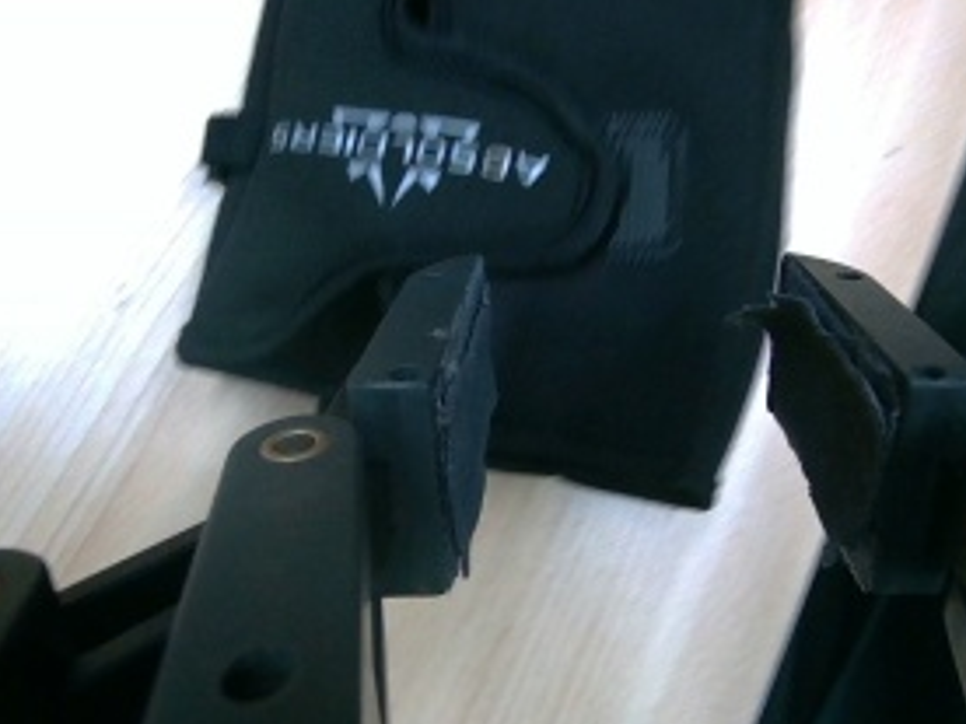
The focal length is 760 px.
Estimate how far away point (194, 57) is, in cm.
15.1
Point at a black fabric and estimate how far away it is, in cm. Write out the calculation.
Pixel: (519, 89)
Edges: (207, 137), (780, 214)
Size in pixels = √((780 - 207)² + (214 - 137)²) = 578 px
Physical size ≈ 11.7 cm
Depth = focal length · physical size / size in pixels = 760 · 11.7 / 578 = 15.4 cm
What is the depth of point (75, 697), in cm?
6.1
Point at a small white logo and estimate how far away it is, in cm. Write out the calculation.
Pixel: (428, 145)
Edges: (270, 145), (545, 174)
Size in pixels = √((545 - 270)² + (174 - 145)²) = 277 px
Physical size ≈ 5.1 cm
Depth = focal length · physical size / size in pixels = 760 · 5.1 / 277 = 14.0 cm
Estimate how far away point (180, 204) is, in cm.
14.7
